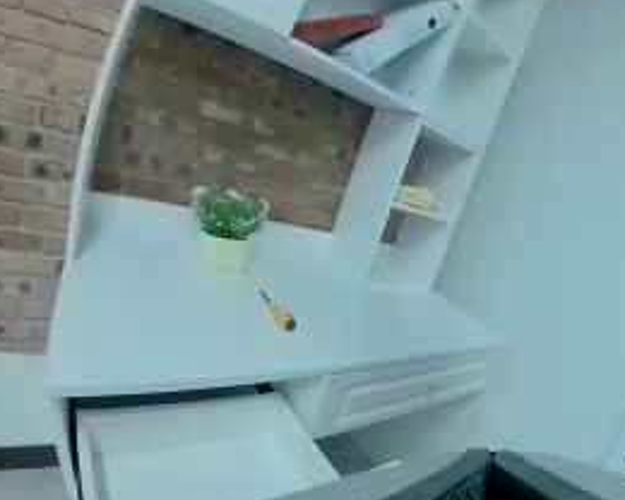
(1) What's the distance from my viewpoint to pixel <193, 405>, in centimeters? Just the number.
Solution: 63.2
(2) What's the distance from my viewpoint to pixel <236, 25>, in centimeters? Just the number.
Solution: 76.0
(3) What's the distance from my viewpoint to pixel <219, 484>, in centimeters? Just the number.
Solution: 57.4
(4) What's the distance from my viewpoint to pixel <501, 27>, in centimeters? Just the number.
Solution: 104.9
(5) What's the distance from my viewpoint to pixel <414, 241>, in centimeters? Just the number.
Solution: 126.1
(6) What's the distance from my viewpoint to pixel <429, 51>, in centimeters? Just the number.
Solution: 92.9
